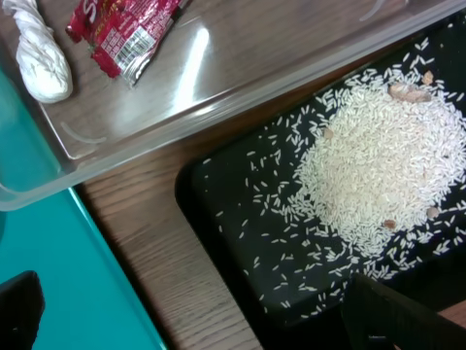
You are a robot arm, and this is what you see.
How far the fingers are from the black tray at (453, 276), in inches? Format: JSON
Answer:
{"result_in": 10.4}
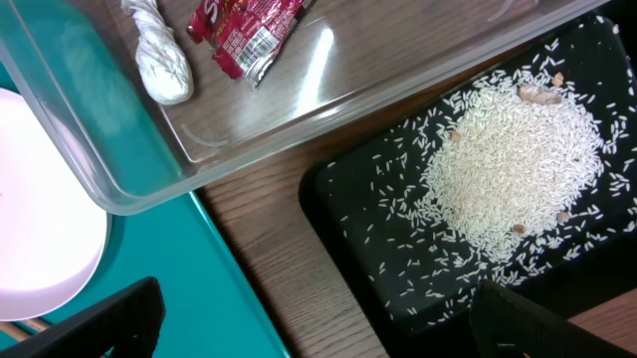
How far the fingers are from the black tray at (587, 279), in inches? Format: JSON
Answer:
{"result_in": 10.4}
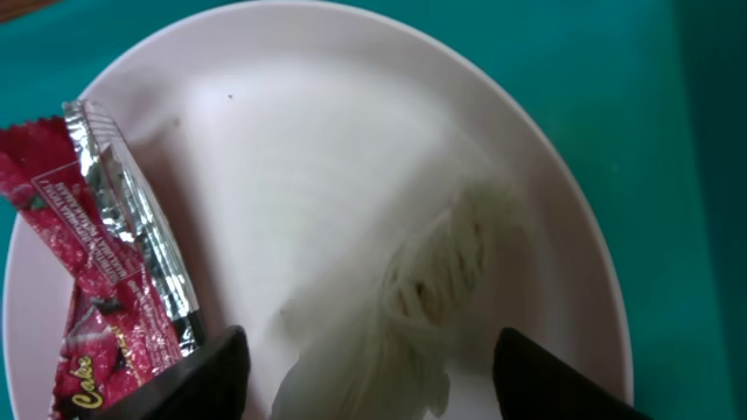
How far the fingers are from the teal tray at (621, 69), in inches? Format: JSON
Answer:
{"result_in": 3.8}
